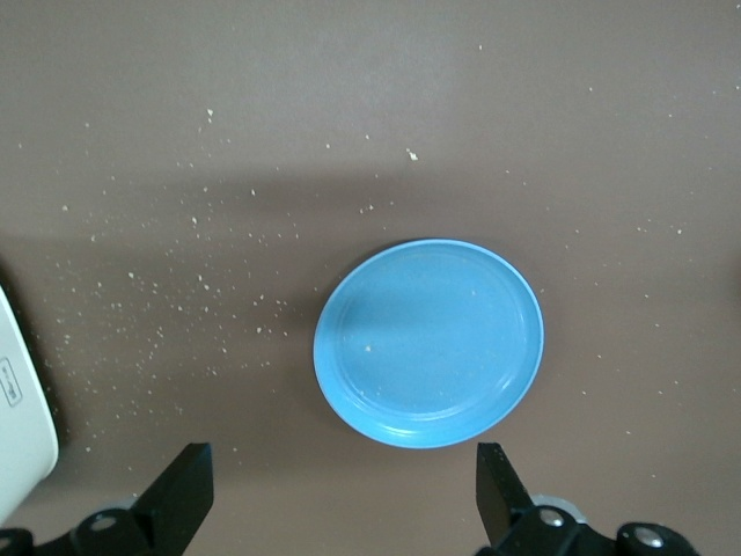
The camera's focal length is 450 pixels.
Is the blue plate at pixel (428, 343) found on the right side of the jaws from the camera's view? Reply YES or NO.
YES.
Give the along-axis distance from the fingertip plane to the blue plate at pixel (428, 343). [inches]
9.3 inches.
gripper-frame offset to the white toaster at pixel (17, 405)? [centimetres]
Left by 26.2 centimetres, then down by 4.7 centimetres, then forward by 17.2 centimetres.
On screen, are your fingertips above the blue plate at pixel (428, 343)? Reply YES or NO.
NO.
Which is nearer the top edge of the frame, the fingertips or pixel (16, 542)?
The fingertips.
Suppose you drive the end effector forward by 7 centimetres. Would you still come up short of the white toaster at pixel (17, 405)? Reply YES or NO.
YES.
